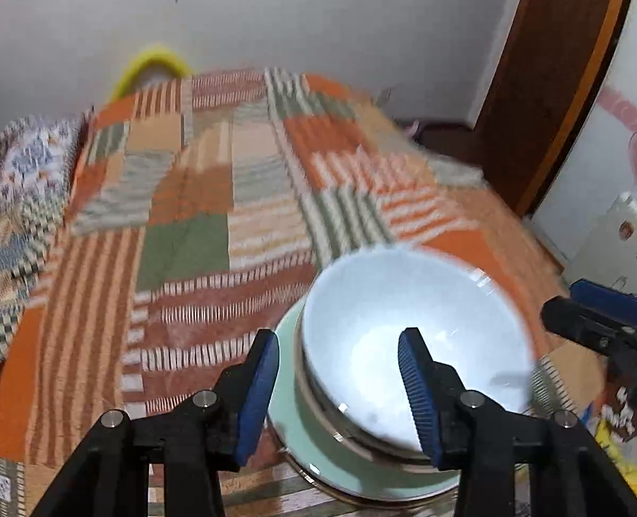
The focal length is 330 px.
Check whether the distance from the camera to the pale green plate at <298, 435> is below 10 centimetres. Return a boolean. False
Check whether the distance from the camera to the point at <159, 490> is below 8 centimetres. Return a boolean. False
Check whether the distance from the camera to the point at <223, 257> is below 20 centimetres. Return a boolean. False
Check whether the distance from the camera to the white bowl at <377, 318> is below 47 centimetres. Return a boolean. True
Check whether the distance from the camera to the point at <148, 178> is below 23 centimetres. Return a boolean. False
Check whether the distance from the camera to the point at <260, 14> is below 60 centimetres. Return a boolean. False
